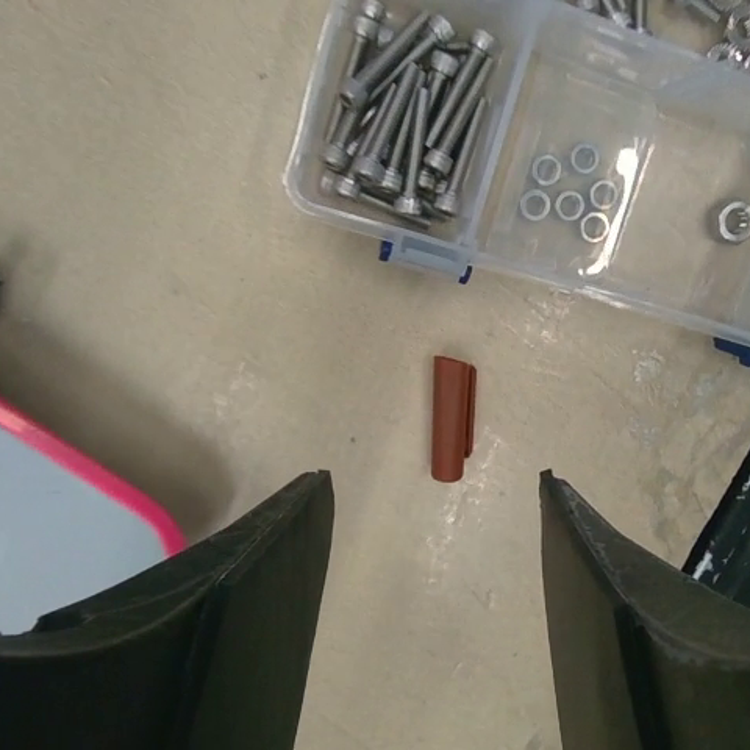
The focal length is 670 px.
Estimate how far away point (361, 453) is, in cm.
22.5
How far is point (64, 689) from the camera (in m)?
0.048
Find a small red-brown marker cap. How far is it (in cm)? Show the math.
Pixel: (453, 414)
Opposite edges: (453, 358), (453, 482)
Size in pixels = 482 − 358 = 124 px
Physical size ≈ 4.1 cm
Depth = focal length × physical size / size in pixels = 670 × 4.1 / 124 = 22.2 cm
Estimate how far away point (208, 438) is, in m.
0.215
